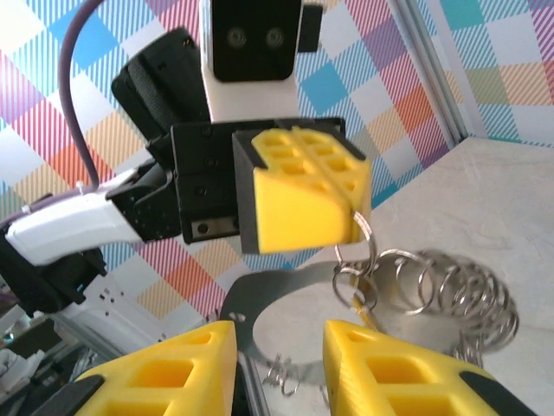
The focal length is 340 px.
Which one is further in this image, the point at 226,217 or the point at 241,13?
the point at 226,217

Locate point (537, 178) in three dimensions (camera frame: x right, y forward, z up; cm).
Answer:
(47.7, 60.6, 5.6)

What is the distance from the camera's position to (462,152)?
31.43 inches

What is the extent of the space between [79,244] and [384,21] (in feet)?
2.51

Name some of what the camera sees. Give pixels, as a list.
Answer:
- key [358, 306]

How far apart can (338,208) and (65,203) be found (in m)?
0.32

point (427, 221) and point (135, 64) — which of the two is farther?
point (427, 221)

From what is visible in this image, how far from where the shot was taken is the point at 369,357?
0.230ft

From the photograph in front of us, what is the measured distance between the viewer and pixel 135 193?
11.41 inches

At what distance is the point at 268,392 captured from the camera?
580 mm

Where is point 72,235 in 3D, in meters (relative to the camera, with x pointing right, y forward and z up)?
(-0.204, 0.344, -0.027)

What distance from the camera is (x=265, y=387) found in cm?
59.1

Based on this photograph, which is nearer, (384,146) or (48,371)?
(384,146)

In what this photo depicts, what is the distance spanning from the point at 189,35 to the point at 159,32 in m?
0.51

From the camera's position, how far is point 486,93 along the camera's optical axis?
0.73 meters

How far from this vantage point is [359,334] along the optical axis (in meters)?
0.08

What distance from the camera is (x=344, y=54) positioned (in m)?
0.76

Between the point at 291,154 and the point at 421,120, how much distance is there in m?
0.83
